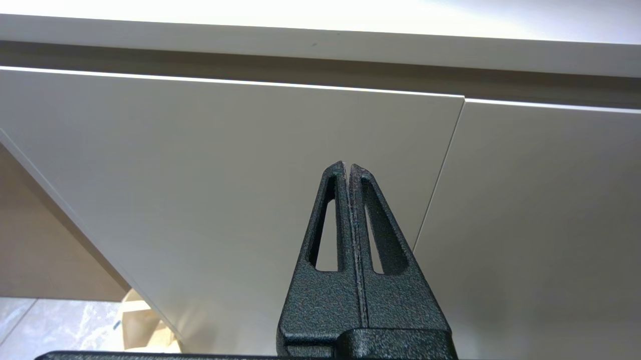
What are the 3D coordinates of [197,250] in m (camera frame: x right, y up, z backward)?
(-0.205, -0.108, -0.536)

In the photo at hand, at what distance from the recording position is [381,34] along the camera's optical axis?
0.251m

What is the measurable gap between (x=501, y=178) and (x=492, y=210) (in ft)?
0.165

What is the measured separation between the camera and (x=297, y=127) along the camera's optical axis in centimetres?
32.5

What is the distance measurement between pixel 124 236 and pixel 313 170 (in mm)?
380

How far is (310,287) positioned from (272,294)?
0.573 metres

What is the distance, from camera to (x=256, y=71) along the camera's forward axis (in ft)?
0.960

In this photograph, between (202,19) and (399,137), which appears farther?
(399,137)

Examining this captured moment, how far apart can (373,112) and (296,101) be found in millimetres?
73

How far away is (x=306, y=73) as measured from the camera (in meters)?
0.287

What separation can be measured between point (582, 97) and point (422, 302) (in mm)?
284

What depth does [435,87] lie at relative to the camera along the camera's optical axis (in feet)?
0.907

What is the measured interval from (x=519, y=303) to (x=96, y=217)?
67.6cm

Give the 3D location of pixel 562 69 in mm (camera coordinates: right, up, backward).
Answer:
(185, 89, -247)

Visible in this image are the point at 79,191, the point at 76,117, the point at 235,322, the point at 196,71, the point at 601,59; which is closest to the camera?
the point at 601,59

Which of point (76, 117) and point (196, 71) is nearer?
point (196, 71)

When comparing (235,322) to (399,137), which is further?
(235,322)

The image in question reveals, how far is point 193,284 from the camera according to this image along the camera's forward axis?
639mm

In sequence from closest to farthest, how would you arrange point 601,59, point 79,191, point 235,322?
point 601,59 < point 79,191 < point 235,322

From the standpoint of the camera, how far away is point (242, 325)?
2.488 ft

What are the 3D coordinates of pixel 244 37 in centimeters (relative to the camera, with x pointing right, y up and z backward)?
(-6.4, 12.3, -26.9)

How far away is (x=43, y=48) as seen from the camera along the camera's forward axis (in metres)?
0.303

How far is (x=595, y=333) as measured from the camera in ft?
1.753
